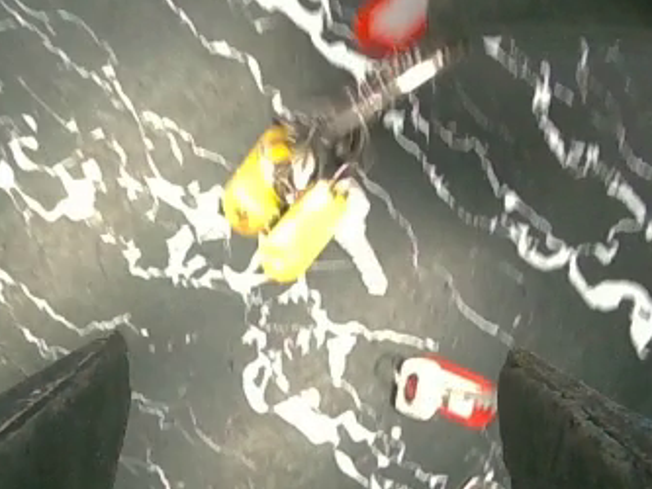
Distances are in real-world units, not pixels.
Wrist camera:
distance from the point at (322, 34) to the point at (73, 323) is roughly 167mm
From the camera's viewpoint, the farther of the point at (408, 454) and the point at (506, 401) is the point at (408, 454).
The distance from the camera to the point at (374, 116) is 347mm.
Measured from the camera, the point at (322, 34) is 350mm away.
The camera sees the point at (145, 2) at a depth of 327mm.
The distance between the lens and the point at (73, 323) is 306mm.
